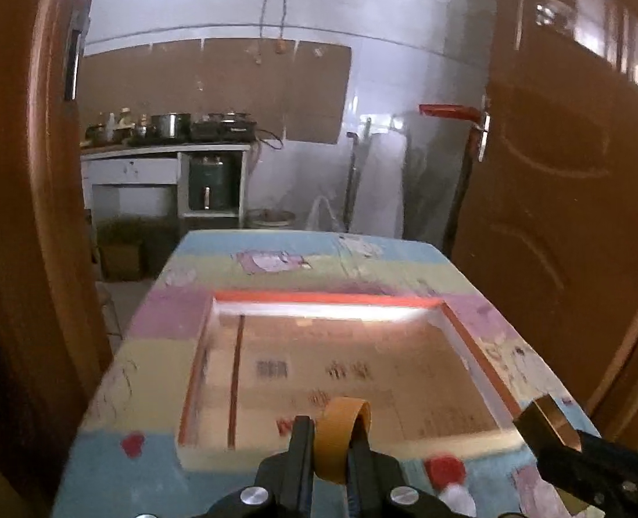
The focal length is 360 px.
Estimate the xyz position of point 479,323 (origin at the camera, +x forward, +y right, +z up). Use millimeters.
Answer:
(480, 235, -87)

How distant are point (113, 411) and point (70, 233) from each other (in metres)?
0.162

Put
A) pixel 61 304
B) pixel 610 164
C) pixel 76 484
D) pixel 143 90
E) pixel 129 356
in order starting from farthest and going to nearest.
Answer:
1. pixel 143 90
2. pixel 610 164
3. pixel 129 356
4. pixel 61 304
5. pixel 76 484

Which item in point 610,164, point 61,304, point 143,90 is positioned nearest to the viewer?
point 61,304

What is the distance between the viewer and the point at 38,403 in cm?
20.0

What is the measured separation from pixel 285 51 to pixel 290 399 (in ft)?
7.097

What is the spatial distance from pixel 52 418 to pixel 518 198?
1080 millimetres

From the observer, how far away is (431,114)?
1.635 metres

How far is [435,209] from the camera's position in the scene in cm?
162.4

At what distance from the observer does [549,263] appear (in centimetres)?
73.5

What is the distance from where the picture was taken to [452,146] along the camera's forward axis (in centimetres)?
155.7

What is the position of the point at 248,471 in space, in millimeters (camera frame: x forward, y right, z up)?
(224, -54, -153)

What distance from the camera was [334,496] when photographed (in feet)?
0.708

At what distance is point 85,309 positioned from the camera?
28.7cm

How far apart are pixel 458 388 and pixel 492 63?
117.8 centimetres

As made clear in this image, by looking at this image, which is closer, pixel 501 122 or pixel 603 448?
pixel 603 448

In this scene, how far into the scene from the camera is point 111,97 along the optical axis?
6.071 ft

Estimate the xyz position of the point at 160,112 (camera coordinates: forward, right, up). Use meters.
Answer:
(1.947, -0.971, 0.956)

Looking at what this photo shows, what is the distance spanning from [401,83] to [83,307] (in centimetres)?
227.6

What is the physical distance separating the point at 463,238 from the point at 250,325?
1.033 meters

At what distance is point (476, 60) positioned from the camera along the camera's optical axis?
6.660ft

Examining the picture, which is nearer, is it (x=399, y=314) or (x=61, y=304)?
(x=61, y=304)

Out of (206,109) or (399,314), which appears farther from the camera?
(206,109)
